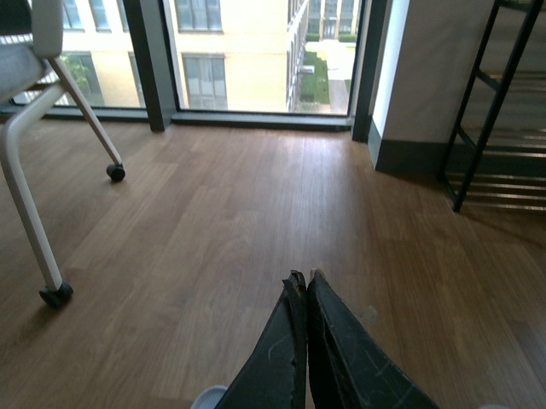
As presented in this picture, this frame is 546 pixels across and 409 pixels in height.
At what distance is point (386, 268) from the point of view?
74.5 centimetres

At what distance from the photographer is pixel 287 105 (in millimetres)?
1521

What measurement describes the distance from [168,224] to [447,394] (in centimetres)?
70.2

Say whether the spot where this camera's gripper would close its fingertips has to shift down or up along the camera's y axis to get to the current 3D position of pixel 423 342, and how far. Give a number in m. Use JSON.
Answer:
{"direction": "down", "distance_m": 0.217}

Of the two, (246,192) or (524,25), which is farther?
(246,192)

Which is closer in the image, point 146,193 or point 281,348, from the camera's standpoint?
point 281,348

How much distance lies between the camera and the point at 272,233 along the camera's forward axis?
2.780 ft

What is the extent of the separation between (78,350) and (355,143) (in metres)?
1.078

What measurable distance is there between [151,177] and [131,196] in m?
0.115

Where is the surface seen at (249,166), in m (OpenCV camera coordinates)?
(-0.076, -0.142, 1.145)

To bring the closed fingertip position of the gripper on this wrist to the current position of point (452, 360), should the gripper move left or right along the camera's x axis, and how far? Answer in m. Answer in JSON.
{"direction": "right", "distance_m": 0.300}

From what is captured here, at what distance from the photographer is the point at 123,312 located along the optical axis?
670mm

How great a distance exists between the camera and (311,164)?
1155 millimetres

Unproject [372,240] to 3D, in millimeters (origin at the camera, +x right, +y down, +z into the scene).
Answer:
(242, 77, 822)

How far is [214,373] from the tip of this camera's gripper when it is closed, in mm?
539

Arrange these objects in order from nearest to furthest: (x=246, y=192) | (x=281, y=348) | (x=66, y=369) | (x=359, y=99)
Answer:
(x=281, y=348)
(x=66, y=369)
(x=246, y=192)
(x=359, y=99)

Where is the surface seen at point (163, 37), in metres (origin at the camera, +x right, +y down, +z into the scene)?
(-0.433, -0.686, 1.347)

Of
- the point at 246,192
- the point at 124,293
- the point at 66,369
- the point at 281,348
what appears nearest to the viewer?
the point at 281,348

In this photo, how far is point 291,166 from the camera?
113.9 centimetres

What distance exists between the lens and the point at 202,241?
83.0 cm

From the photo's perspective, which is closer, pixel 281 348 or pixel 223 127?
pixel 281 348

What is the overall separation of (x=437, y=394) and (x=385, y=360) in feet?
1.929

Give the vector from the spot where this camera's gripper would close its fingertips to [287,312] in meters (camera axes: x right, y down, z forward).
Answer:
(-0.005, 0.002, -0.023)

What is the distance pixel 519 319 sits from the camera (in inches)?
25.12

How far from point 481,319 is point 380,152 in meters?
0.622

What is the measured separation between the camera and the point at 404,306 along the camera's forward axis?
665 millimetres

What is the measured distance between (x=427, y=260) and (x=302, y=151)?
62.3 cm
